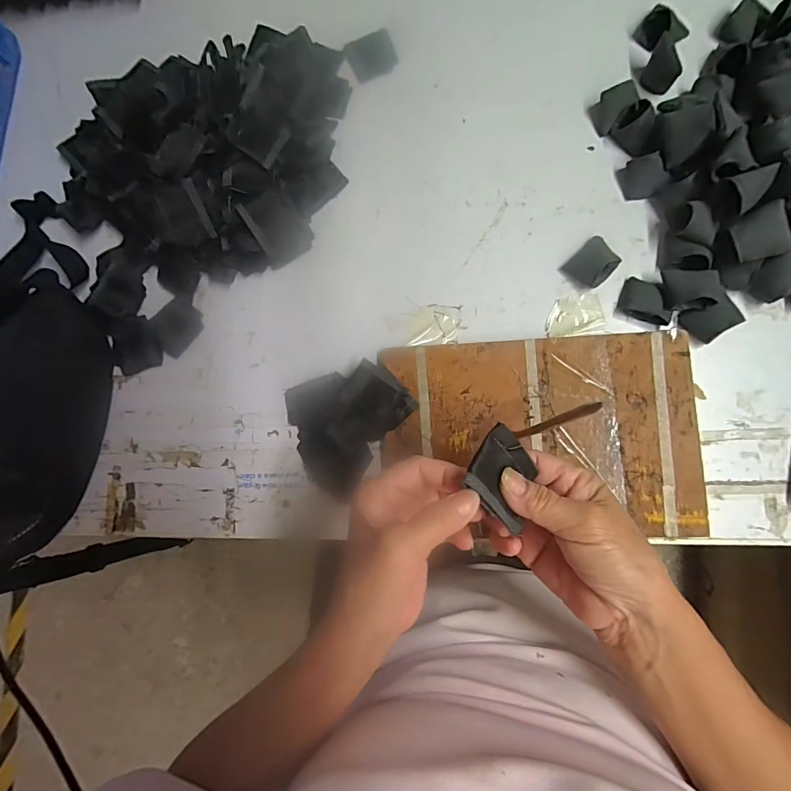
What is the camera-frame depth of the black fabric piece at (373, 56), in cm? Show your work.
Opposite edges: (349, 65), (394, 46)
True size across the view ≈ 5.3 cm
Apparent size = √((394 - 349)² + (65 - 46)²) = 49 px
Focal length ≈ 410 px
Distance = focal length × true size / apparent size = 410 × 5.3 / 49 = 44.3 cm
